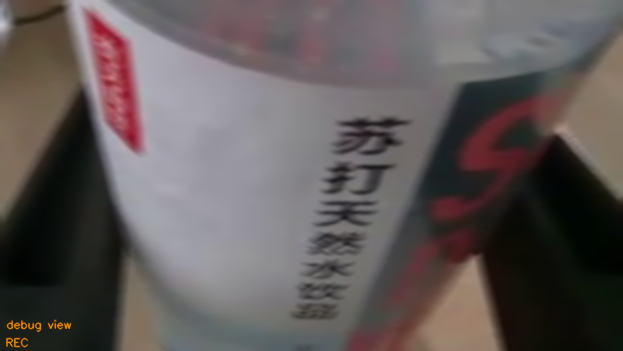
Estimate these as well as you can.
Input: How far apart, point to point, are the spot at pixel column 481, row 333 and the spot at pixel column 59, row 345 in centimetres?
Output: 44.1
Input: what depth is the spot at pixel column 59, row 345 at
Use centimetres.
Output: 7.9
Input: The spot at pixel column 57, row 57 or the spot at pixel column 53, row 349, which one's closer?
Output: spot at pixel column 53, row 349
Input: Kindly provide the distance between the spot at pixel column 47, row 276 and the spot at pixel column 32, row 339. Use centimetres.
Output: 1.2
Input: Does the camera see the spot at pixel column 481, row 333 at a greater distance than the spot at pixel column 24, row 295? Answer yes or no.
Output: yes
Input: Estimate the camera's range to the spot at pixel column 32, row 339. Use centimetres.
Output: 7.9
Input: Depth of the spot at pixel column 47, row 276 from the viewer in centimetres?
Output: 8.9
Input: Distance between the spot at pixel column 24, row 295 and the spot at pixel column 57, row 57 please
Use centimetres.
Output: 42.8
